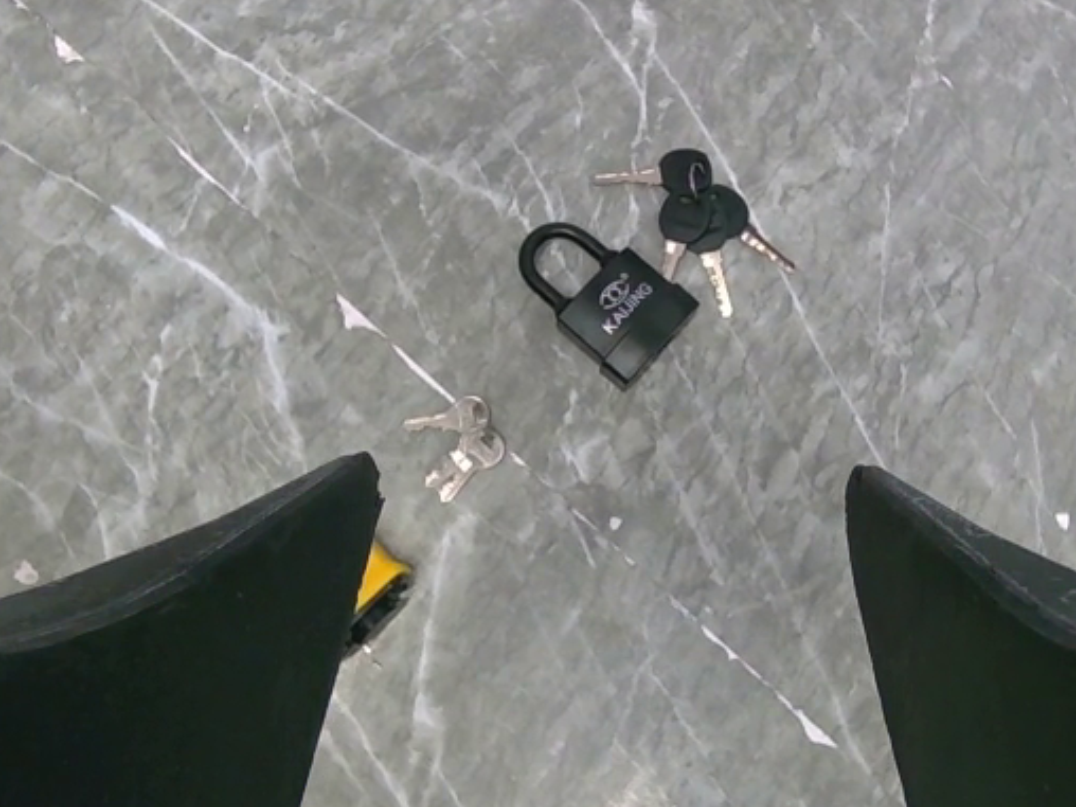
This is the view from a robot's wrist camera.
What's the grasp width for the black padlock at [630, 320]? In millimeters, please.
54 millimeters
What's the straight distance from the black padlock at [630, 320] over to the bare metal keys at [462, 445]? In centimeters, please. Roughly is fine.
10 centimeters
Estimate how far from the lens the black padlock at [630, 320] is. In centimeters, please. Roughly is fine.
40 centimeters
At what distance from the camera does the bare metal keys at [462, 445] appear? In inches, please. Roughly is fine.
16 inches
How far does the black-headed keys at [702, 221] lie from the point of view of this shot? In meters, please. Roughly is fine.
0.43 meters
